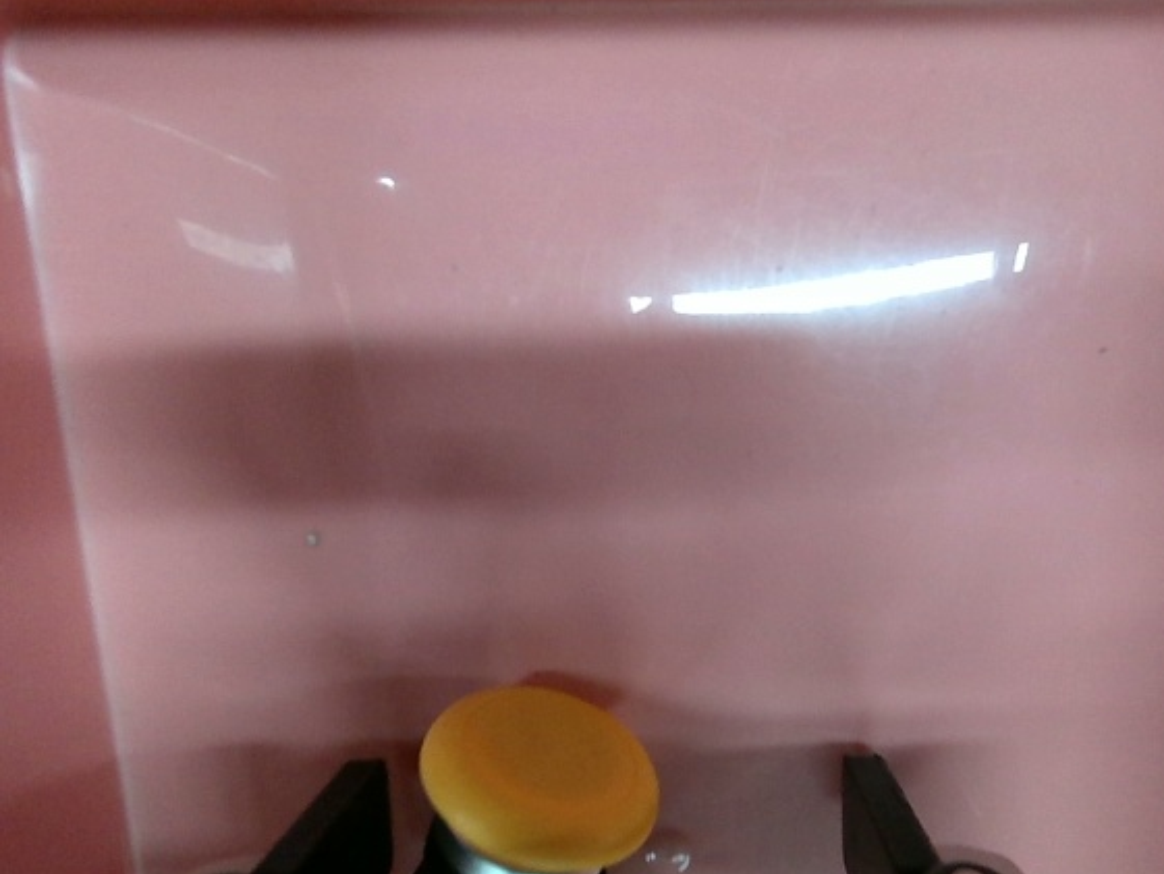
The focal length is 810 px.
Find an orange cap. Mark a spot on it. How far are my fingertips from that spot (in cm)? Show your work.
Where the fingertips would meet: pixel (616, 775), depth ≈ 16.4 cm
Orange cap: pixel (542, 781), depth ≈ 12.8 cm
Forward = object depth - fingertip depth = 12.8 - 16.4 = -3.6 cm
Right of the fingertips ≈ -0.9 cm
Down from the fingertips ≈ -1.2 cm
Straight-line distance = sqrt(forward^2 + right^2 + down^2) = sqrt((-3.6)^2 + (-0.9)^2 + (-1.2)^2) = 3.9 cm
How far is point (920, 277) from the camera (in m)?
0.131
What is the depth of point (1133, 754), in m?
0.150
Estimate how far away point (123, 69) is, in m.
0.125
